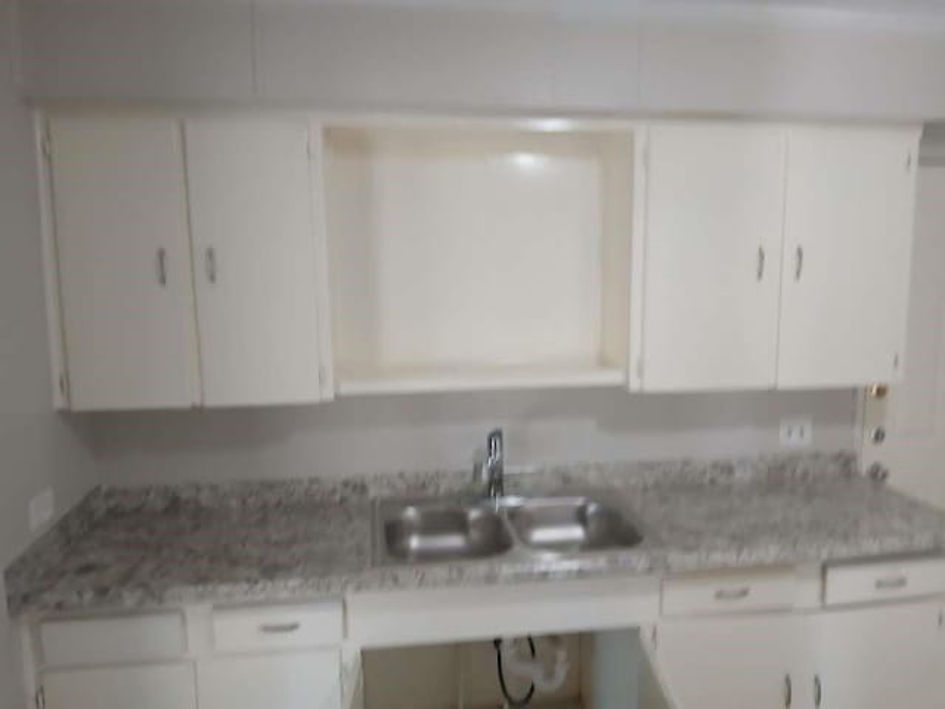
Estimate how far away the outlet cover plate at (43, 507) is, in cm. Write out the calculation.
Opposite edges: (52, 488), (31, 532)
Real size ≈ 12.9 cm
Size in pixels = sqrt((52 - 31)^2 + (532 - 488)^2) = 49 px
Focal length ≈ 670 px
Depth = focal length * real size / size in pixels = 670 * 12.9 / 49 = 176.4 cm
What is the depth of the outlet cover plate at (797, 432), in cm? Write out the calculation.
Opposite edges: (779, 432), (812, 432)
Real size ≈ 12.3 cm
Size in pixels = 812 - 779 = 33 px
Depth = focal length * real size / size in pixels = 670 * 12.3 / 33 = 249.7 cm
